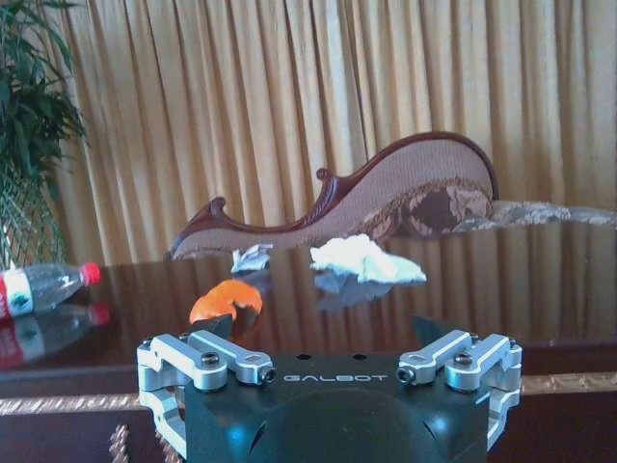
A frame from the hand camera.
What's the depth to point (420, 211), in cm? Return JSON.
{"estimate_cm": 155.2}
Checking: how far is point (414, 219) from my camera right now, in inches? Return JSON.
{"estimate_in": 61.3}
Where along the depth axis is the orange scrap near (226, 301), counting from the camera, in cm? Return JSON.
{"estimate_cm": 37.4}
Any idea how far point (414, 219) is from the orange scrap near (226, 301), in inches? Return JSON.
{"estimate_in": 51.3}
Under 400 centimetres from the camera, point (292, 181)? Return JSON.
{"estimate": true}
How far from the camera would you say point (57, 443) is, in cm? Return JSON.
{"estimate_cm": 34.3}
